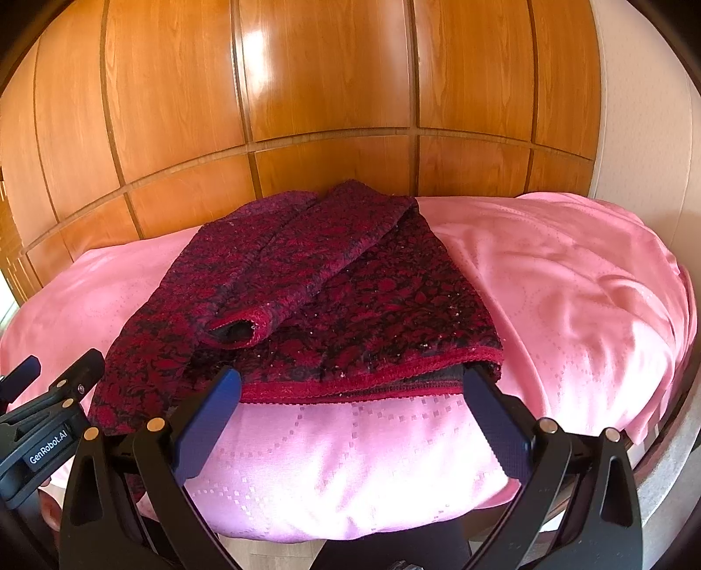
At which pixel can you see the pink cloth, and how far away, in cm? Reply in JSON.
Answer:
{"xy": [570, 285], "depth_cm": 25.7}

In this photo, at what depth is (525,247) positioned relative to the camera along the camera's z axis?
0.32 meters

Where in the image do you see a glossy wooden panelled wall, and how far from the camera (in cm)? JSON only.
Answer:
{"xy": [329, 110], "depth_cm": 42.2}

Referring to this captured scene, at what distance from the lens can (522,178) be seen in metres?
0.54

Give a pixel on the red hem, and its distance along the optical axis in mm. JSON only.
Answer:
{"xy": [351, 388], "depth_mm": 160}

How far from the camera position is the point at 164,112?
0.33 m

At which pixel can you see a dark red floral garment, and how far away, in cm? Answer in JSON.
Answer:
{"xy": [333, 303], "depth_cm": 22.7}

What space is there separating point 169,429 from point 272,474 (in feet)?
0.37

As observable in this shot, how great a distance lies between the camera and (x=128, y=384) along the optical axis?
0.440ft

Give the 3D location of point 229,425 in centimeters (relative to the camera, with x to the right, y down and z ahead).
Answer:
(-8.9, 10.0, 16.8)

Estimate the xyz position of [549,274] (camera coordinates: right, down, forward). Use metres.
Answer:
(0.259, -0.022, 0.274)

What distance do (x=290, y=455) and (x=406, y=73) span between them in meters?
0.59

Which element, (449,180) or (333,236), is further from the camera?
(449,180)

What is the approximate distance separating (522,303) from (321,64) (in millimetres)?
498

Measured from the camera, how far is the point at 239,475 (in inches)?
5.47

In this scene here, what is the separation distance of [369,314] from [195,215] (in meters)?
0.49

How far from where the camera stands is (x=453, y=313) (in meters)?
0.19

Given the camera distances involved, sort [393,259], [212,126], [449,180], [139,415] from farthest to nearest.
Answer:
[449,180] → [212,126] → [393,259] → [139,415]

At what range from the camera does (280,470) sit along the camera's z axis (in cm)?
14.3

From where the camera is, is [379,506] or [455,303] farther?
[455,303]

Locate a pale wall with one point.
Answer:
[649,110]

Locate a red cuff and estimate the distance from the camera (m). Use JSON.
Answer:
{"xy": [237, 329], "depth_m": 0.190}

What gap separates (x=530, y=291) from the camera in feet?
0.84
